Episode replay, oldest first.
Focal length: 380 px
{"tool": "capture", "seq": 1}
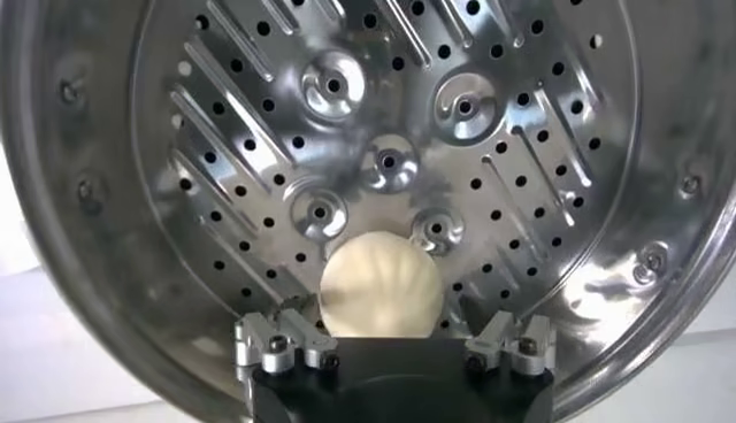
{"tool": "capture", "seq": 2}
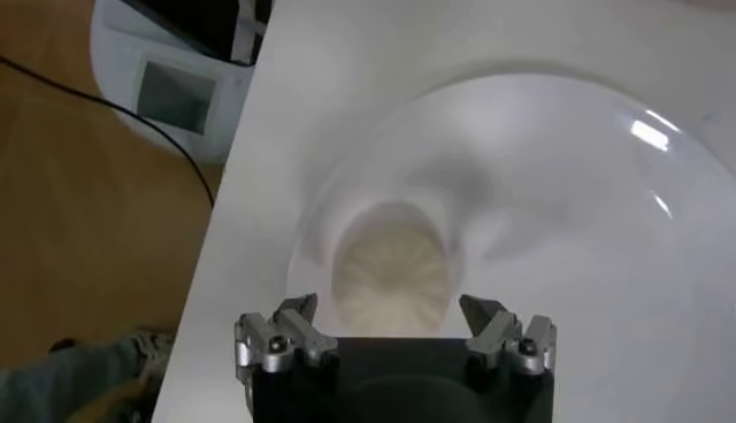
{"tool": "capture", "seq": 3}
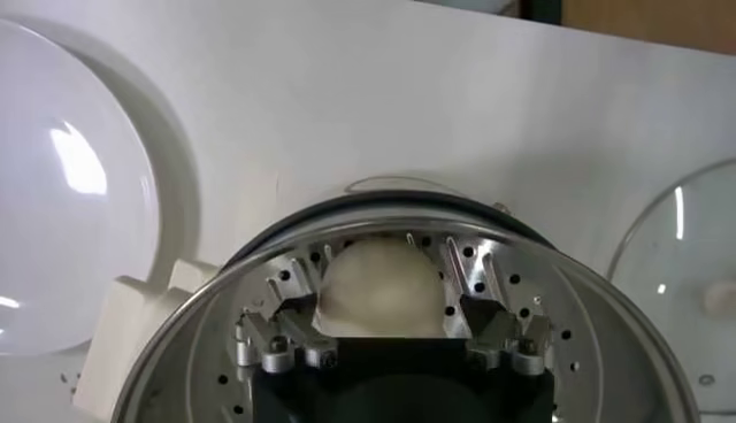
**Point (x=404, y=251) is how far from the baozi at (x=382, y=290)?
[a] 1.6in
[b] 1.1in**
b

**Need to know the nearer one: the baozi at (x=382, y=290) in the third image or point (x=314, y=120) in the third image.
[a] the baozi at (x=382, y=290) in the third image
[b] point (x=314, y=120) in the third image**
a

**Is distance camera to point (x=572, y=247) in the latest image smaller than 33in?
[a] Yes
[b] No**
a

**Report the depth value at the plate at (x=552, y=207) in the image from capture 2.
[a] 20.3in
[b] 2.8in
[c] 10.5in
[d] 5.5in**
c

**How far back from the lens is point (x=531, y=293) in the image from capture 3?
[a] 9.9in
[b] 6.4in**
a

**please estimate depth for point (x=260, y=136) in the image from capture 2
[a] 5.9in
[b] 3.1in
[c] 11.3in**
c

